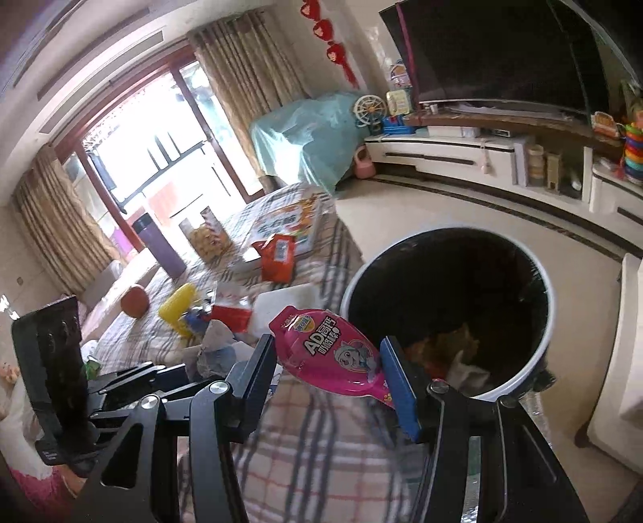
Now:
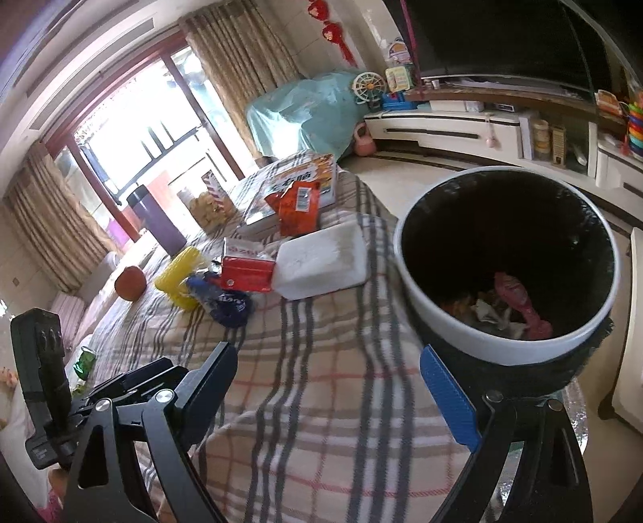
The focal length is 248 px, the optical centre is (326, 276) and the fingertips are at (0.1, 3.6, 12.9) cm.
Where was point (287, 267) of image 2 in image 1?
[260, 317]
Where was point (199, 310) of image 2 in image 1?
[194, 339]
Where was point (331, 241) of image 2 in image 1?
[294, 298]
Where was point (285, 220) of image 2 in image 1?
[265, 268]
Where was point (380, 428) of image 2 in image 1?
[312, 445]
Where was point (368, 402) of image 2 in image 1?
[306, 425]
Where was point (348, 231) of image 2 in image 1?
[307, 292]
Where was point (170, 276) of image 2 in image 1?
[171, 309]
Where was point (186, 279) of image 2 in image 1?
[184, 315]
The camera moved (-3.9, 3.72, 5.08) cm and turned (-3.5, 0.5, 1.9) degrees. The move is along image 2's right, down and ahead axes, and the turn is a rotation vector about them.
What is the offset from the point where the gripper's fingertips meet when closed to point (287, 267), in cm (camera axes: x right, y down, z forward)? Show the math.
Same point in image 1: (260, 317)
Lens distortion: small
With the camera's turn undone = (260, 317) rotated by (3.5, -0.5, -1.9) degrees = (259, 304)
Parallax in y = 304 - 267 = 37 px
Pixels from centre = 304 - 276 = 28 px
Depth = (focal length * move down - pixels from centre * move ahead) / parallax = (248 * 3.72 - 28 * 5.08) / 37 = (922.56 - 142.24) / 37 = 780.32 / 37 = 21.1 cm
Right of the camera = (x - centre x) * depth / focal length = (287 - 326) * 21.1 / 248 = -3.3 cm
Down from the camera = (y - centre y) * depth / focal length = (267 - 276) * 21.1 / 248 = -0.8 cm
Offset = (right, down, depth) - fingertips = (-3.3, -0.8, 21.1) - (0.1, 3.6, 12.9) = (-3.4, -4.4, 8.2) cm
Between the fingers? no
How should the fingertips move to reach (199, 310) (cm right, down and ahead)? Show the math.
Same point in image 1: (194, 339)
Lens distortion: too large to triangulate
Depth by eye ~ 29.4 cm
Right of the camera ~ -16.7 cm
Down from the camera ~ 4.5 cm
Offset = (right, down, depth) - fingertips = (-16.7, 4.5, 29.4) - (0.1, 3.6, 12.9) = (-16.8, 0.9, 16.5) cm
Between the fingers? no
